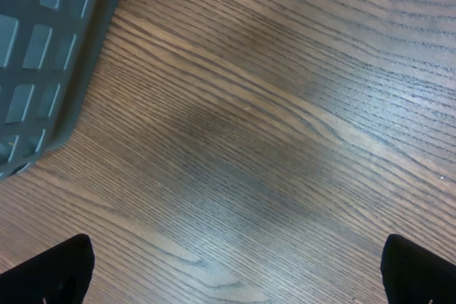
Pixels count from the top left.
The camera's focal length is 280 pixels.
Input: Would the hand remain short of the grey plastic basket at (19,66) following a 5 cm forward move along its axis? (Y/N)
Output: Y
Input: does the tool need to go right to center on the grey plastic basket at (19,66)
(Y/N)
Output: N
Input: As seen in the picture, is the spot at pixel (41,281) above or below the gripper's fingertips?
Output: below
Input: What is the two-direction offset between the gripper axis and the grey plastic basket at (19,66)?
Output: left by 12.0 cm, then up by 4.9 cm
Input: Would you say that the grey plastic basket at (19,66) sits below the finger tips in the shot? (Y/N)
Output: N
